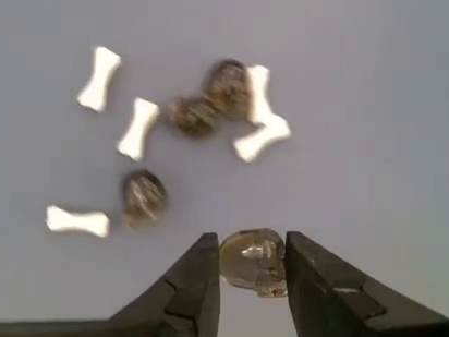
3 cm forward along the gripper axis — would that still leave it short of the white bone near (107, 60)? Format: JSON

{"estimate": true}

What lateral and vertical jog brings the TCP onto the line toward the white bone near (107, 60)? In cm, please. Format: JSON Positive means right and up.

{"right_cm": -5.5, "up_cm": 5.7}

